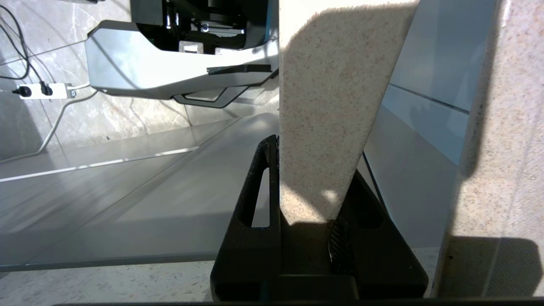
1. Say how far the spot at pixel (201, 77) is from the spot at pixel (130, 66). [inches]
7.6 inches.
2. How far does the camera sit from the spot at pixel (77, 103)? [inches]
41.1 inches.
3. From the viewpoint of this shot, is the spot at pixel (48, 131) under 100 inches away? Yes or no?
Yes.
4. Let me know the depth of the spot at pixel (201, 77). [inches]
26.0 inches.
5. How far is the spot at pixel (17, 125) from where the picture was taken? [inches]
43.1 inches.
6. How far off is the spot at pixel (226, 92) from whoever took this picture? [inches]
27.3 inches.
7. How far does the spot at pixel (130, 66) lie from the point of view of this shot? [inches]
27.0 inches.
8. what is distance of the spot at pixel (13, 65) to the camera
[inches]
39.6 inches.
